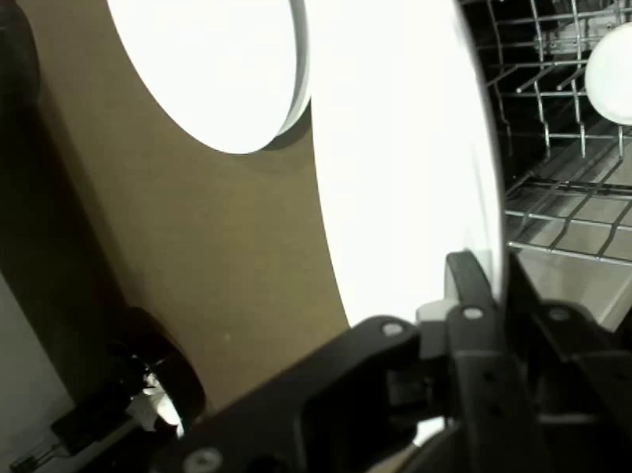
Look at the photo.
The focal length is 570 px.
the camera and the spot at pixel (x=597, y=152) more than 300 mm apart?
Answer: Yes
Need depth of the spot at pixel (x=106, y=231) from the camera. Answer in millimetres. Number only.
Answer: 814
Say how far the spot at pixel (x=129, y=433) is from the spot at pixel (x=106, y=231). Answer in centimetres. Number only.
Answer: 42.7
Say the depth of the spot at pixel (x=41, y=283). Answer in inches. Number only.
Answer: 35.0
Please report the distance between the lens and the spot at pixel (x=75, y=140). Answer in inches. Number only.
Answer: 29.1
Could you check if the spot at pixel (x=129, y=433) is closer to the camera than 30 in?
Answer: No
